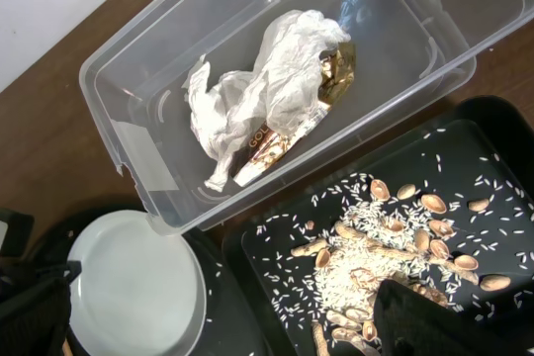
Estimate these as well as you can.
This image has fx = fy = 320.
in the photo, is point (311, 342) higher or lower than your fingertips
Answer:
In the photo, point (311, 342) appears lower than the fingertips.
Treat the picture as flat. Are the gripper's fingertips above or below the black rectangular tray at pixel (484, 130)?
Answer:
The gripper's fingertips appear below the black rectangular tray at pixel (484, 130) in the picture.
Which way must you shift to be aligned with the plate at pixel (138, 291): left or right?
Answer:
Left, judging by the image.
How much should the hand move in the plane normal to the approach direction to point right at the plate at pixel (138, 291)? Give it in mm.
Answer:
The sideways and vertical offset from the gripper's axis to the plate at pixel (138, 291) is 98 mm left and 210 mm down.
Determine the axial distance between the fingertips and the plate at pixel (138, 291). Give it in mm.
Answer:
Still 217 mm.
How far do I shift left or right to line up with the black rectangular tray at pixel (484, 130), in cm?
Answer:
Roughly 23.4 cm right for the black rectangular tray at pixel (484, 130).
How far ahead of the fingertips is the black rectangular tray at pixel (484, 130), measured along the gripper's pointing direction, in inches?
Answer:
8.1 in ahead.
